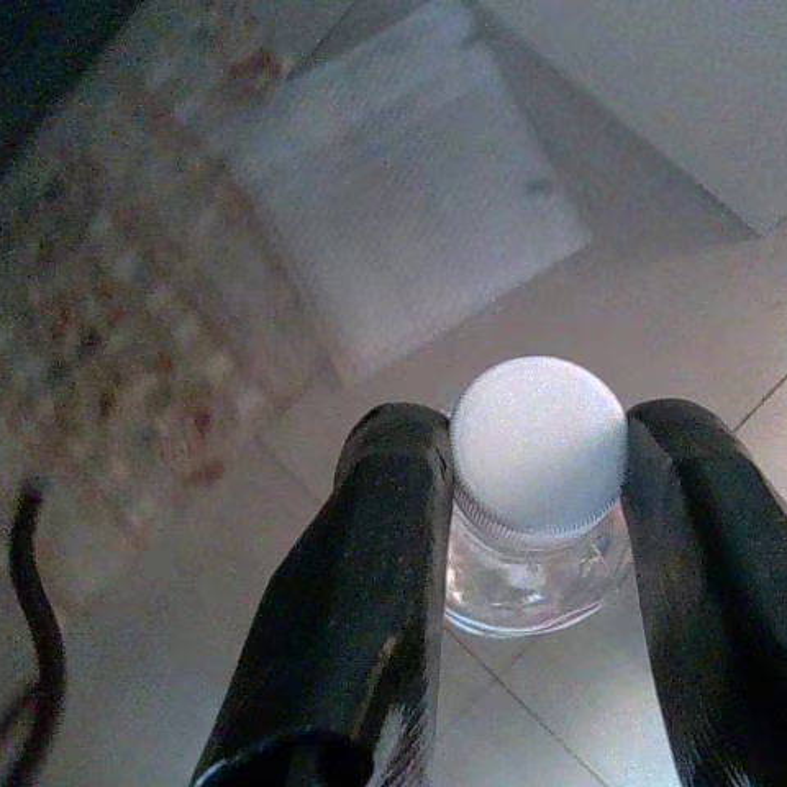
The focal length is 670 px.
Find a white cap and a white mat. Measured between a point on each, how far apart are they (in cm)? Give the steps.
White cap: pixel (540, 438), depth ≈ 9.5 cm
White mat: pixel (402, 179), depth ≈ 68.2 cm
Offset in the image plane ≈ 24.2 cm
Depth offset = 68.2 - 9.5 = 58.7 cm
Total distance = √(offset in the image plane² + depth offset²) = √(24.2² + 58.7²) = 63.5 cm
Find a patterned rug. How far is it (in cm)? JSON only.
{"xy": [109, 327], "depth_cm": 73.8}
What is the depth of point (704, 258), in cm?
64.2
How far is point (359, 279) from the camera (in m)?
0.69
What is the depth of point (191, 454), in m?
0.72
